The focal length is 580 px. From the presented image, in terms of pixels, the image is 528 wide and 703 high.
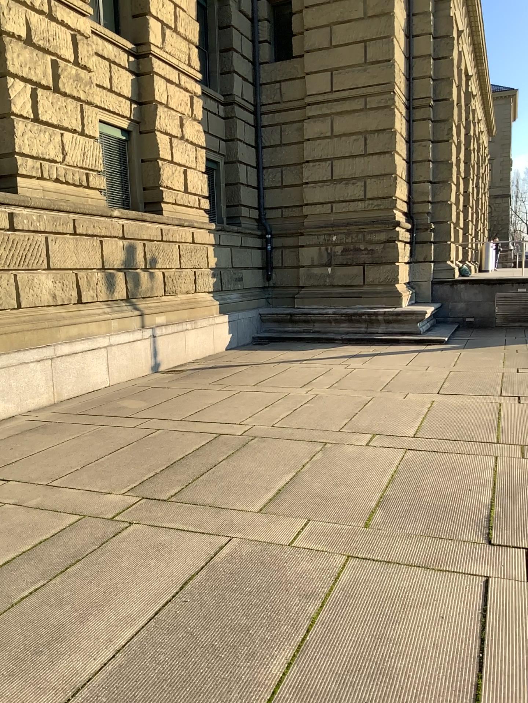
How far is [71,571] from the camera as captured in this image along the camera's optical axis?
10.7 ft

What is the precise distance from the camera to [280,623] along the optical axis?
2.69m

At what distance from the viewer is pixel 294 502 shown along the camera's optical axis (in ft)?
13.5

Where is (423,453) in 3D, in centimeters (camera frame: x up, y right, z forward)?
(-93, 136, 493)

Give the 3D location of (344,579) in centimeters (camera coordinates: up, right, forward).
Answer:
(-124, 42, 306)

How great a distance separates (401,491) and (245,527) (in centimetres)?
120

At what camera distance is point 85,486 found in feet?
14.6

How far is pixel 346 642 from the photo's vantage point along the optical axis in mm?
2545

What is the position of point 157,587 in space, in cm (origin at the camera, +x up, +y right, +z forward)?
(-128, -56, 305)

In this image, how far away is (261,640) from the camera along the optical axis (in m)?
2.58

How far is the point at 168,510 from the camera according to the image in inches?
159

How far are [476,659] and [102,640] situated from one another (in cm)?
162

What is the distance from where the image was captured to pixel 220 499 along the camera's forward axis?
165 inches

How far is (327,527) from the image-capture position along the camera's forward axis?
3689mm

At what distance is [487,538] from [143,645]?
2.04 meters
